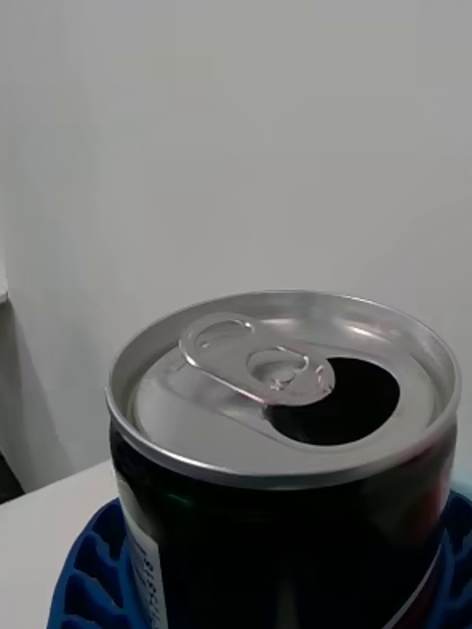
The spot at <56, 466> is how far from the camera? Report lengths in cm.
The spot at <56, 466> lies at roughly 138.4 cm from the camera.
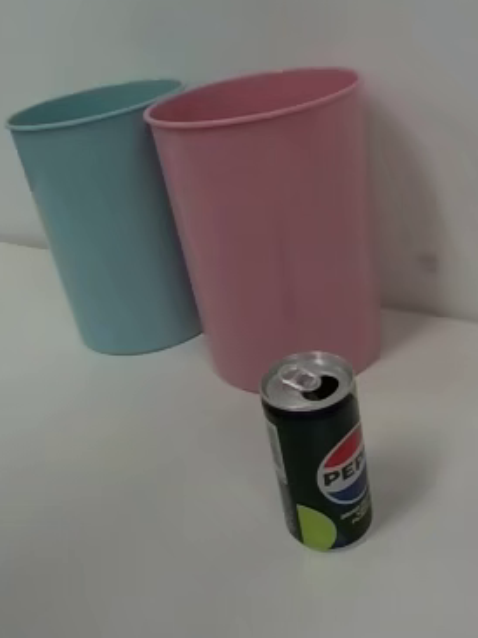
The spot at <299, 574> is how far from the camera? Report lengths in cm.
The spot at <299, 574> lies at roughly 39.4 cm from the camera.
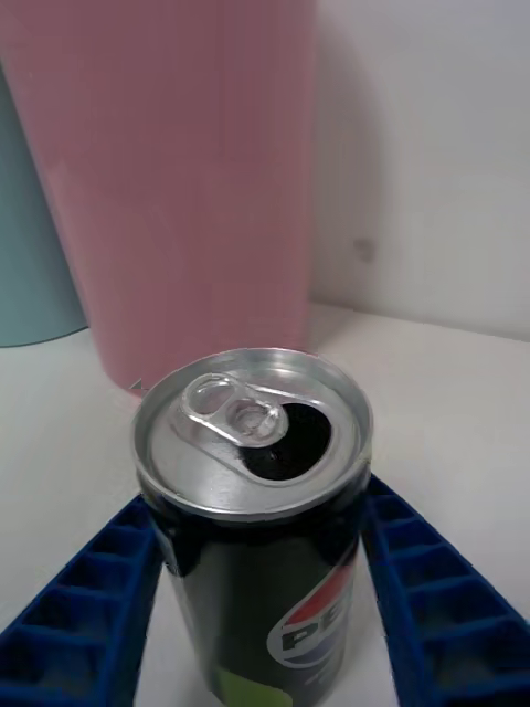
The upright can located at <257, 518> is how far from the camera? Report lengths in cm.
The upright can located at <257, 518> lies at roughly 8.4 cm from the camera.
